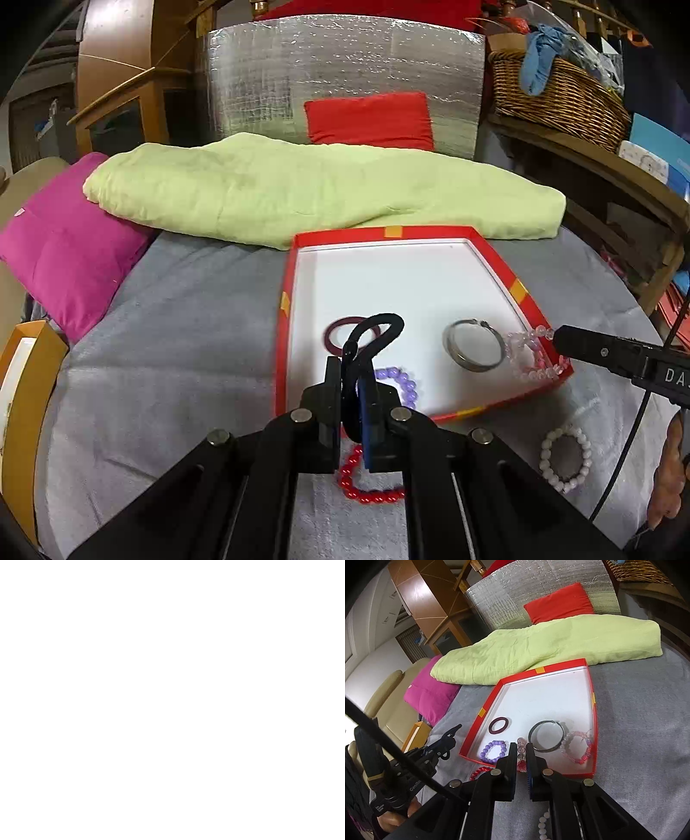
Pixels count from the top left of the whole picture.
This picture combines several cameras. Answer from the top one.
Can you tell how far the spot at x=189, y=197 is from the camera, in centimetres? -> 30.9 centimetres
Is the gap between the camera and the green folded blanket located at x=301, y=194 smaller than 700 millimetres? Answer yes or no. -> yes
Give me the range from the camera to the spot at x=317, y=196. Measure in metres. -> 0.360 metres
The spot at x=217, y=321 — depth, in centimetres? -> 27.2 centimetres
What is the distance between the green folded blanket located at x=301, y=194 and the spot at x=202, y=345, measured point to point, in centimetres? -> 24.3 centimetres
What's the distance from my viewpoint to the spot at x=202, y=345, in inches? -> 9.7 inches
